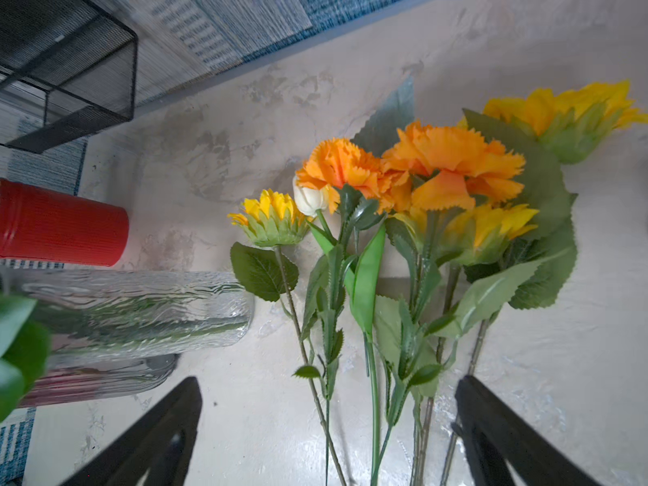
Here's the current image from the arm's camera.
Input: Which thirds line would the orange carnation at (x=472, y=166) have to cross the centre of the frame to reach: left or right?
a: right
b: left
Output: b
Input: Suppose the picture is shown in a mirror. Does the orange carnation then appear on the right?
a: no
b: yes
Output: a
